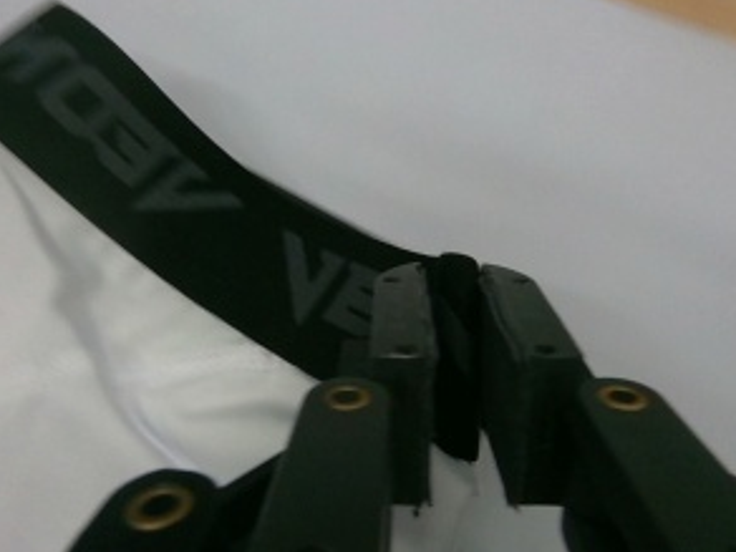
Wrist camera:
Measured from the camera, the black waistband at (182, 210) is 5.5 in away.
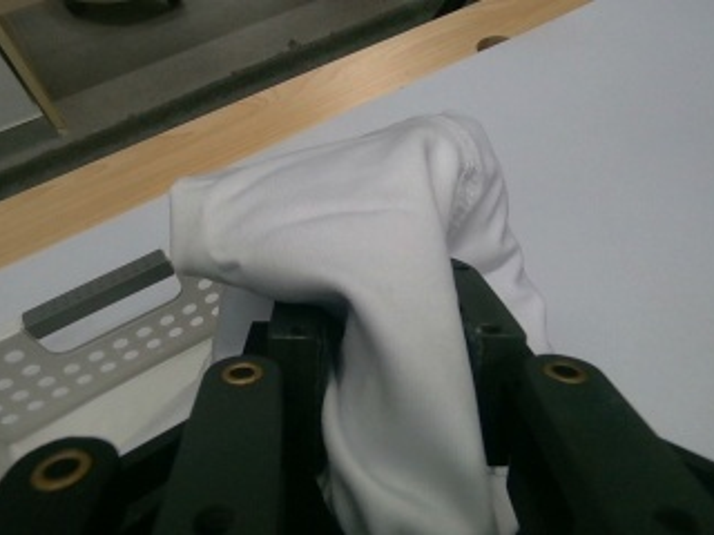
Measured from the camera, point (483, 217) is 4.5 in away.
